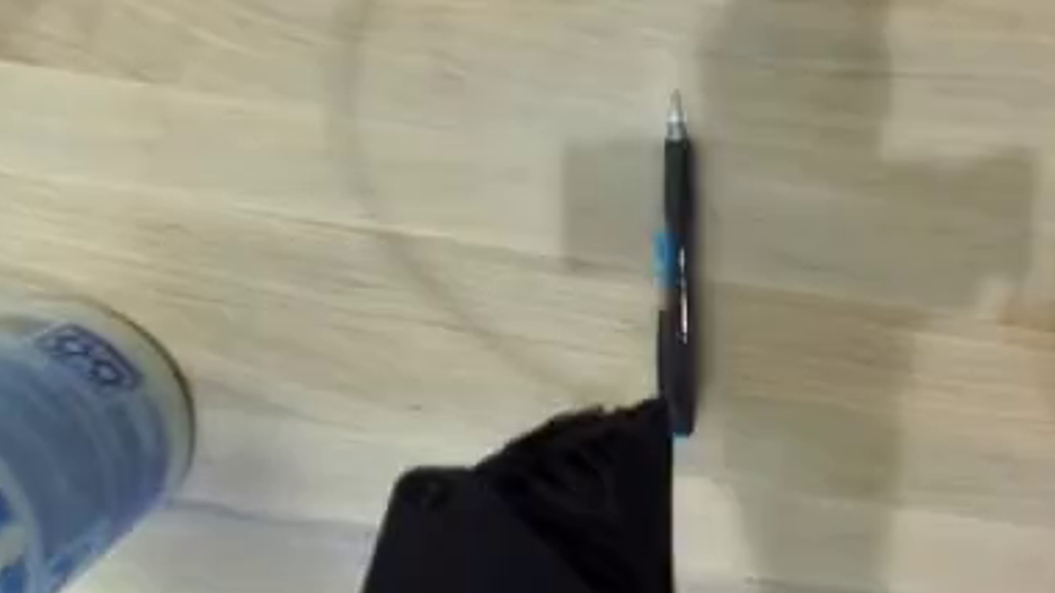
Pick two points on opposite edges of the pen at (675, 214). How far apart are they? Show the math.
Actual span ≈ 14.5 cm
Opposite edges: (674, 95), (679, 436)
Span in pixels = √((679 − 674)² + (436 − 95)²) = 341 px
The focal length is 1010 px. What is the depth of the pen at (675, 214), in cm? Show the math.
Distance = focal length × actual span / span in pixels = 1010 × 14.5 / 341 = 42.9 cm
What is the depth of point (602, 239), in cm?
42.6
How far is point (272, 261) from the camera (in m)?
0.431
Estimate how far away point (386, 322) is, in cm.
43.7
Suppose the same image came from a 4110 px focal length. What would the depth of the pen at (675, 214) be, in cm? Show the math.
Distance = focal length × actual span / span in pixels = 4110 × 14.5 / 341 = 174.8 cm
